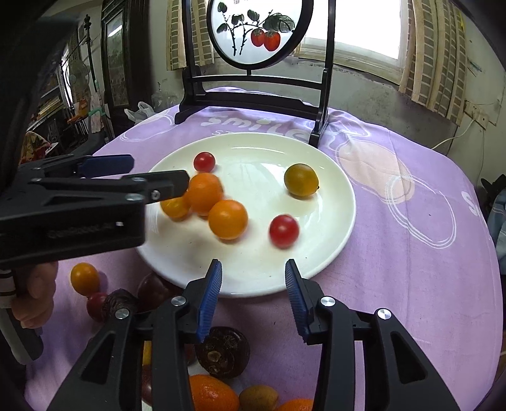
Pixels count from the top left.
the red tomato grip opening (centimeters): 2.8
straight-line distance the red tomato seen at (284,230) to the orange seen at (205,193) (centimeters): 8.4
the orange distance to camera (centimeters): 18.8
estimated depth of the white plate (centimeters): 15.9
